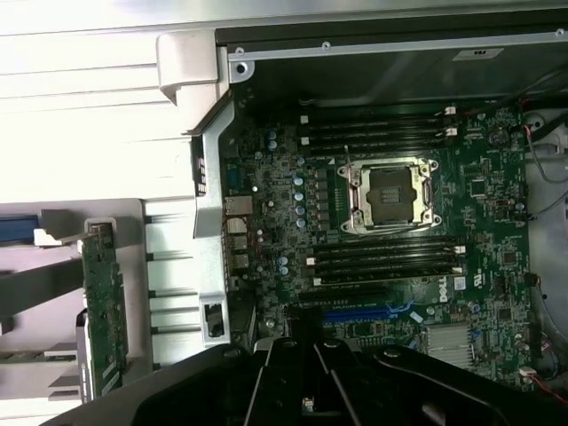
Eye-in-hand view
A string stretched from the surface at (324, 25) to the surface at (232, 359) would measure 185 mm.
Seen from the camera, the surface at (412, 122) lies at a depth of 347 mm.
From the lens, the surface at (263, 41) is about 199 mm away.
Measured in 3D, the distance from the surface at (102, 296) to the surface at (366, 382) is 289 mm.
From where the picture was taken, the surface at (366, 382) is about 84 mm away.
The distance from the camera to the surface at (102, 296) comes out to 307 mm.
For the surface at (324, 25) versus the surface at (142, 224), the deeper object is the surface at (142, 224).
